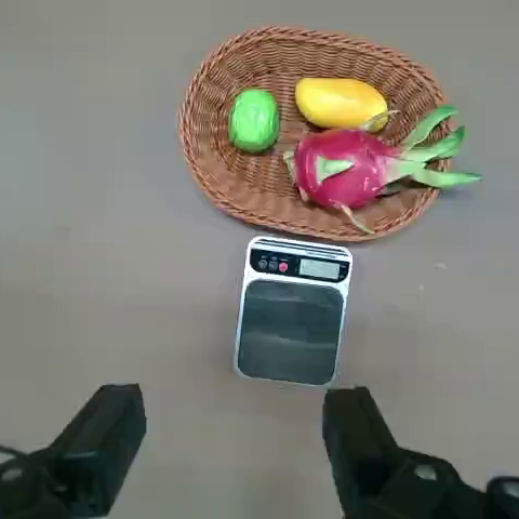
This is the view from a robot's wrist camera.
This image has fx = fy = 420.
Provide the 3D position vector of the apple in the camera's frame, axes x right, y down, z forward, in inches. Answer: (-0.5, -6.9, 20.1)
